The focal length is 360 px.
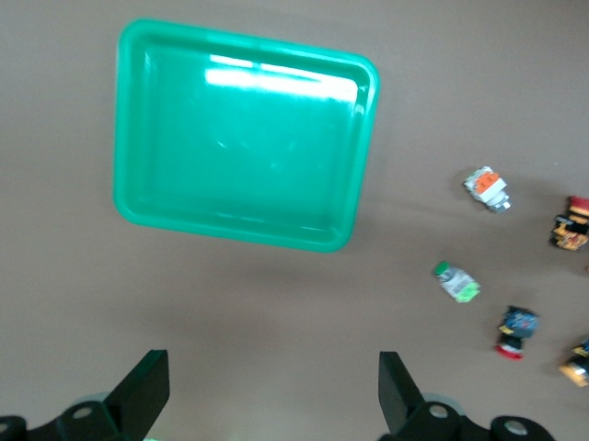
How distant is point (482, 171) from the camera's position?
493 millimetres

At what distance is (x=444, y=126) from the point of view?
1.608 feet

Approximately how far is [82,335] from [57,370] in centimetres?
8.2

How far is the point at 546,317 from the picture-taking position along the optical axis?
1.835ft

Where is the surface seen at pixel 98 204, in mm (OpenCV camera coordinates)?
(-291, -29, 518)

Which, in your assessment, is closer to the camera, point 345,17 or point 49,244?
point 345,17

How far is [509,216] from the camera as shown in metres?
0.521

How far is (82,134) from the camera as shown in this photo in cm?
49.4

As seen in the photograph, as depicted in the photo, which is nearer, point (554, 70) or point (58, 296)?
point (554, 70)

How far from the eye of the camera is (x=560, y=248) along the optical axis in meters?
0.532

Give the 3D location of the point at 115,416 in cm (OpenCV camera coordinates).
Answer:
(-5.7, 6.0, 11.1)

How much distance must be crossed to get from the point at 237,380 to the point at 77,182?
0.395 meters

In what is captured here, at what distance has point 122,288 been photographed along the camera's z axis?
0.549 meters

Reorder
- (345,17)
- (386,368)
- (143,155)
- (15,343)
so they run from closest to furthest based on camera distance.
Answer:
(386,368), (345,17), (143,155), (15,343)

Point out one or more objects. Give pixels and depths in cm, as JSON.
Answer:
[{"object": "green tray", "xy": [239, 138], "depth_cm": 49.5}]

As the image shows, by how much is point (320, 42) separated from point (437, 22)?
15.3 cm

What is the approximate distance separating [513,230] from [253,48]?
1.474 feet

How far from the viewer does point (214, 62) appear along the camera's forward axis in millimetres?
471
